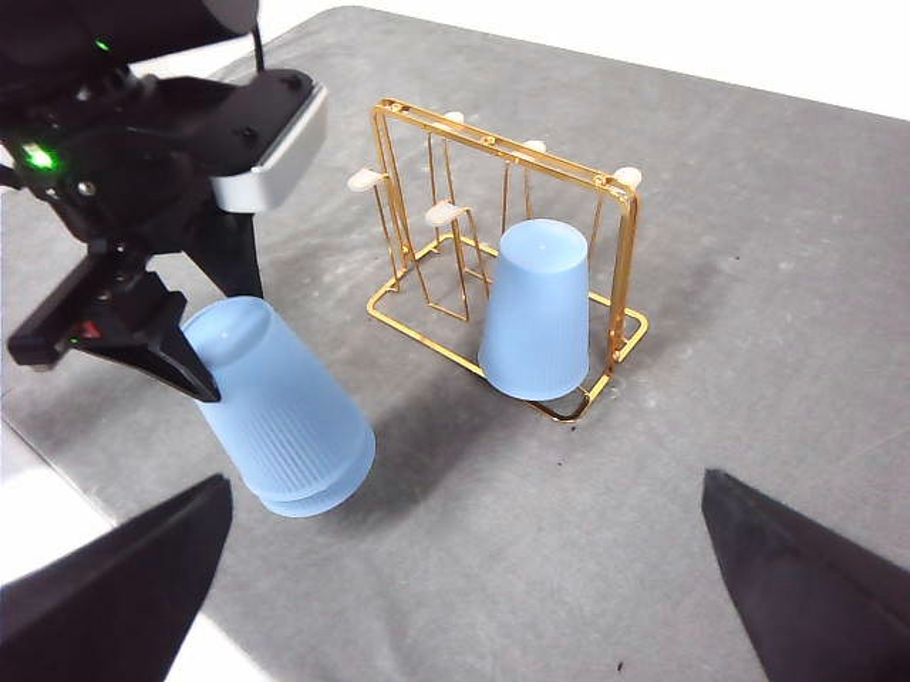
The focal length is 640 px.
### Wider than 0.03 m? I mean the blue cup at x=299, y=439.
Yes

